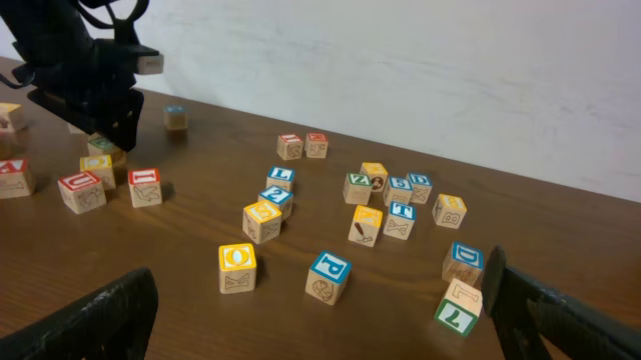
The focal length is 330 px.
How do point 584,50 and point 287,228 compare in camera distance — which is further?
point 584,50

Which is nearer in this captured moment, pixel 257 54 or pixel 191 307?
pixel 191 307

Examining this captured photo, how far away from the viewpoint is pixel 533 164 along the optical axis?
582mm

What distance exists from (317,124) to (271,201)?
0.307 metres

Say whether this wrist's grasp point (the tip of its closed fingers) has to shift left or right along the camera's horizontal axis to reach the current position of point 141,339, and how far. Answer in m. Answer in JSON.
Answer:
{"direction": "left", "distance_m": 0.045}

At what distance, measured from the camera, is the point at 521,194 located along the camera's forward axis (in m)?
0.535

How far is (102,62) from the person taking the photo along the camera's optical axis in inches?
13.17

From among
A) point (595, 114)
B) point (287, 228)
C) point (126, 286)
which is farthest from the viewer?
point (595, 114)

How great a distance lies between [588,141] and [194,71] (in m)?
0.715

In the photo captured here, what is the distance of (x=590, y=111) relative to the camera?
523 millimetres

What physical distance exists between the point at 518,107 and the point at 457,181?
0.536ft

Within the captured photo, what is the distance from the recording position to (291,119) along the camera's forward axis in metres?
0.633

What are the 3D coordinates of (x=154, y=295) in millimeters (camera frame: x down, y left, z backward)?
(32, 45, -89)

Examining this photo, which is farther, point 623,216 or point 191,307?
point 623,216

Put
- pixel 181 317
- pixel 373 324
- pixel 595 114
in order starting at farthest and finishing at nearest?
pixel 595 114, pixel 373 324, pixel 181 317

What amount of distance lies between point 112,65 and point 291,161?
0.840 ft

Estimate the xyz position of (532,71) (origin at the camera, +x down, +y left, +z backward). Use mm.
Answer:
(-170, -340, -510)

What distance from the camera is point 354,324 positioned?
0.906 ft

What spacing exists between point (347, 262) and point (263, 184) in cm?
18.5

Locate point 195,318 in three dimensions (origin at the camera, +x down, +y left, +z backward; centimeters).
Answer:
(11.2, 9.7, -25.7)

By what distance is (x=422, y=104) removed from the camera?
0.570m

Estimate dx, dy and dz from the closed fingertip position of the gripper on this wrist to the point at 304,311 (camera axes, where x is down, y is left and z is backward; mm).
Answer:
(80, 11, -185)

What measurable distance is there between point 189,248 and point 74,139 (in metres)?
0.288

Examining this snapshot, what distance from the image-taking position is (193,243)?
32.4 cm

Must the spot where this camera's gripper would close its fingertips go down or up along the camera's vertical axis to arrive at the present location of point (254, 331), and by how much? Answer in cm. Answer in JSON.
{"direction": "down", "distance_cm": 8.6}

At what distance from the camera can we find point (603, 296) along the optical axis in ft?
1.186

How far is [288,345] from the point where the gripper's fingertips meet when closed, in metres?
0.184
